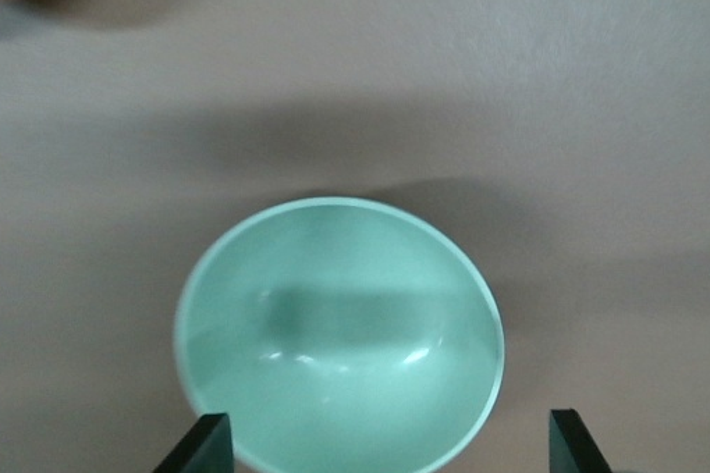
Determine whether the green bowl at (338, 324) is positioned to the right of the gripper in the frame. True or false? False
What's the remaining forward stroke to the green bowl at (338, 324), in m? That'd be 0.114 meters.
